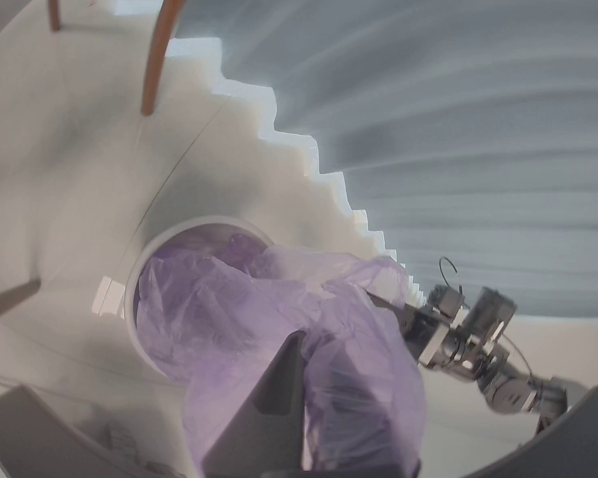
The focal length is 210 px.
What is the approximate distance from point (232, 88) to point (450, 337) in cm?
70.1

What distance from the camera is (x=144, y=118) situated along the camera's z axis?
13.58 inches

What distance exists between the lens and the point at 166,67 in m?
0.350

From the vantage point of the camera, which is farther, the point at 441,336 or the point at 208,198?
the point at 208,198

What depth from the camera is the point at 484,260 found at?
792 millimetres

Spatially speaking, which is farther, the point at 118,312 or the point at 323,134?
the point at 323,134

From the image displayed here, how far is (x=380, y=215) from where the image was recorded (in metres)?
0.845

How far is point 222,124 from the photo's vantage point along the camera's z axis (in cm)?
47.4

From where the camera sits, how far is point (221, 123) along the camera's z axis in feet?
1.550

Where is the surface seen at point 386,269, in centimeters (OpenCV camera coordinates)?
(10.0, 3.6, 22.9)

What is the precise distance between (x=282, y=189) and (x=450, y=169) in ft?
1.669

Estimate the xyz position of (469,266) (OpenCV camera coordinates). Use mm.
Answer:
(871, 157, 888)

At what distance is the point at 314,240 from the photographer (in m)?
0.729

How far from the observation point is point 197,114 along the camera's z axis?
1.396 feet

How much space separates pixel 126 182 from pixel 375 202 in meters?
0.738

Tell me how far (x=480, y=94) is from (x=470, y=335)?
0.488 metres

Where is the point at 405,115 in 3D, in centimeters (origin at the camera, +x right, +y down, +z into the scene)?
(27.1, -31.3, 44.5)

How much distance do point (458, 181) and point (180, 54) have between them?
83.1 cm

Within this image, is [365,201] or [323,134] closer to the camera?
[323,134]

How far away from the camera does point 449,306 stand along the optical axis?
0.716ft

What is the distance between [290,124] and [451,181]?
0.495 m

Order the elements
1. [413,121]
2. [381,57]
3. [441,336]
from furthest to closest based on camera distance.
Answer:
[413,121] > [381,57] > [441,336]

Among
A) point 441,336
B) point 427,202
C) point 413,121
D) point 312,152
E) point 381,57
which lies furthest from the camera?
point 312,152
